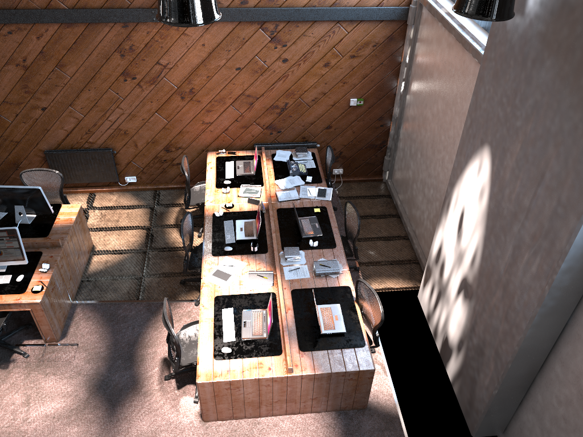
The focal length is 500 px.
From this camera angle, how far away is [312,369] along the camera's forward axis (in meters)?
4.94

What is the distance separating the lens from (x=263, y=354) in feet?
16.5

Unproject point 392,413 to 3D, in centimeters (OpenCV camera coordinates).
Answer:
(108, 208, 539)

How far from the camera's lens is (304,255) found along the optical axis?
20.2 ft

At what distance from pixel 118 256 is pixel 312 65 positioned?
390cm

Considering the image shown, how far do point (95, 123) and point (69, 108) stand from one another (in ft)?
1.31

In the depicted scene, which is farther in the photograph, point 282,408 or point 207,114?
point 207,114

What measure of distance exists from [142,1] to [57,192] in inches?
112

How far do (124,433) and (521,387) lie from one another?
12.7 ft

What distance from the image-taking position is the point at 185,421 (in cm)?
526

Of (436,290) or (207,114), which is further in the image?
(207,114)

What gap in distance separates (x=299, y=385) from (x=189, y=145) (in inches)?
174

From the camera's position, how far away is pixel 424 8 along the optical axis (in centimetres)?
671

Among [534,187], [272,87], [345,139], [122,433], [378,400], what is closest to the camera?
[534,187]

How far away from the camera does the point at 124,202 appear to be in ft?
26.5

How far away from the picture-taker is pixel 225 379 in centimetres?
483

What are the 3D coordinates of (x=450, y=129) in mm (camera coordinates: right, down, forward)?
(1907, -1068, 6051)

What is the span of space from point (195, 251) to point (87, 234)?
1680 mm

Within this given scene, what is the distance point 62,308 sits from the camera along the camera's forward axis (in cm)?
613

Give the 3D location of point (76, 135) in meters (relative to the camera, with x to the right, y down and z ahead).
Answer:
(-3.27, -1.26, 7.65)

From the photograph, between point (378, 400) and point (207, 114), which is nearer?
point (378, 400)

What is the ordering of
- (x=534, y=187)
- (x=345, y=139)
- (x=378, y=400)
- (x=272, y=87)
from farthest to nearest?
(x=345, y=139) > (x=272, y=87) > (x=378, y=400) > (x=534, y=187)

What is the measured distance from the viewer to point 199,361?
497cm
